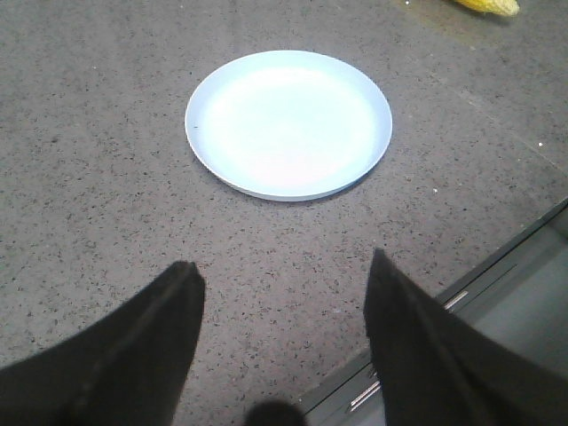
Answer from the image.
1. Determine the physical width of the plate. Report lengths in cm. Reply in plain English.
I'd say 18.2 centimeters.
